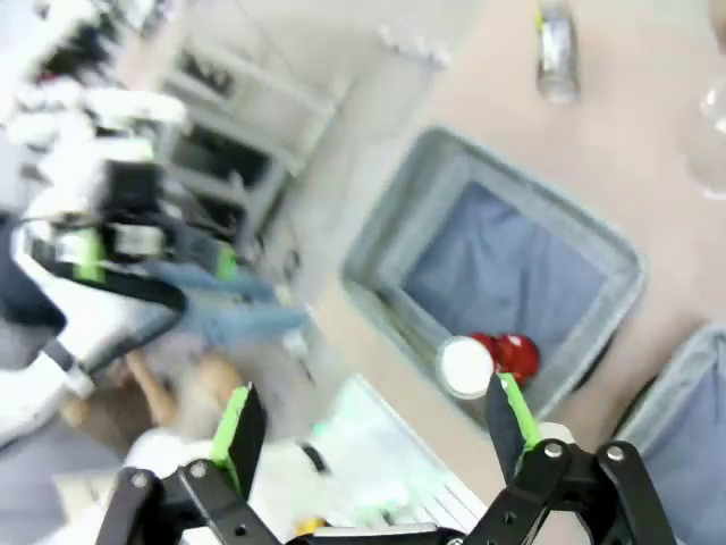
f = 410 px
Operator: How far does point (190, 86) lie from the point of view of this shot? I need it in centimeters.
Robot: Its depth is about 199.4 centimeters.
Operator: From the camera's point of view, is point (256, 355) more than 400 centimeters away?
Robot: No
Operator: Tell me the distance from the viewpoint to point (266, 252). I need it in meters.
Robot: Its depth is about 2.069 meters.
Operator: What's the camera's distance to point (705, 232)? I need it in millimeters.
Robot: Approximately 308 millimeters.
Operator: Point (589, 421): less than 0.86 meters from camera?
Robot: Yes
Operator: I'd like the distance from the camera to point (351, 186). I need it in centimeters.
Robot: Depth: 179.3 centimeters.
